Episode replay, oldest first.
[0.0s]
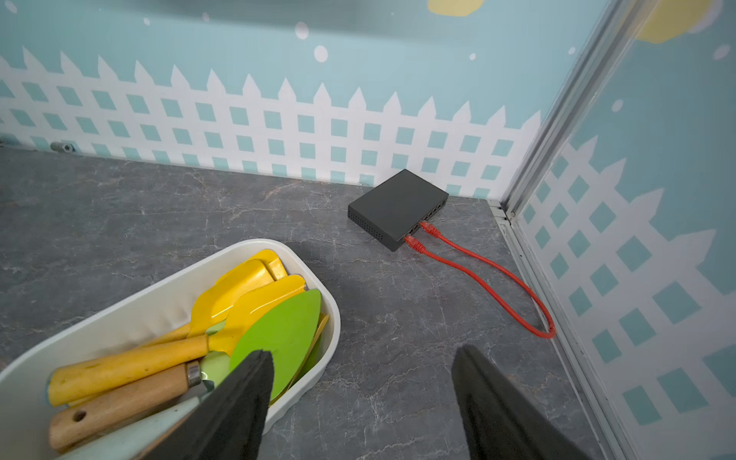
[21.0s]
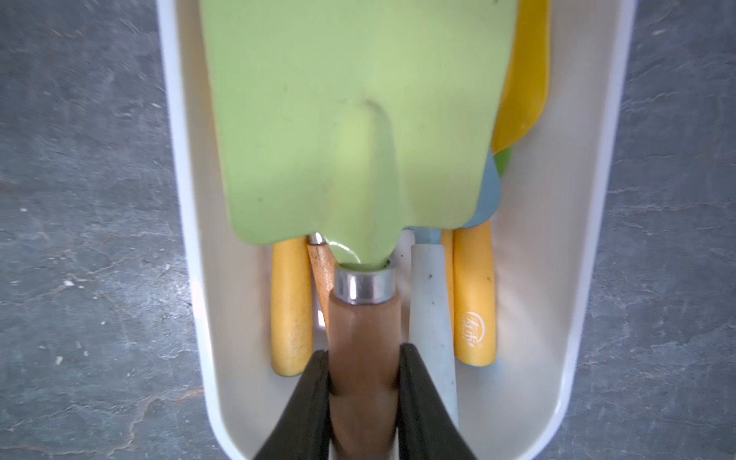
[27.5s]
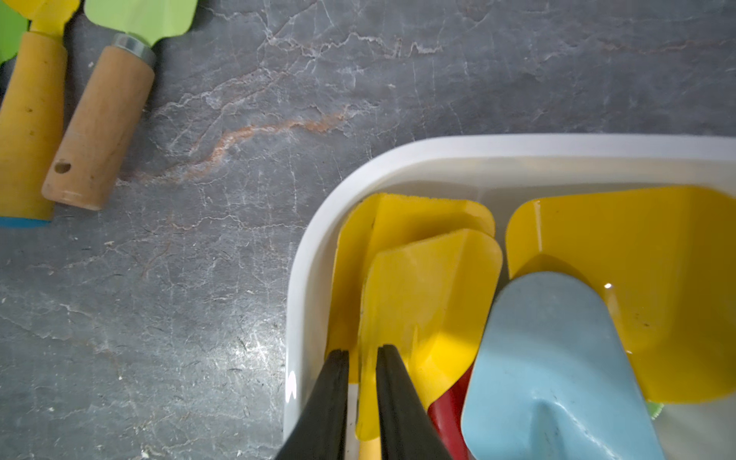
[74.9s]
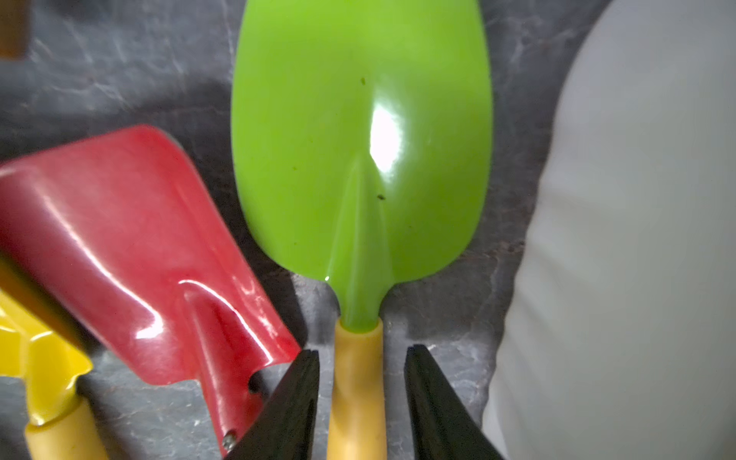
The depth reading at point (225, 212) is 88 millimetres.
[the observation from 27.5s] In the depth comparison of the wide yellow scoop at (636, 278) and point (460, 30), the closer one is the wide yellow scoop at (636, 278).
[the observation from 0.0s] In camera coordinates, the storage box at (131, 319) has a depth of 241 millimetres.
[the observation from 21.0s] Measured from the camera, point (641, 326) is 192 millimetres away.
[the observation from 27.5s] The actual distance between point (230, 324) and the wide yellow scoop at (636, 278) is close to 197 millimetres.
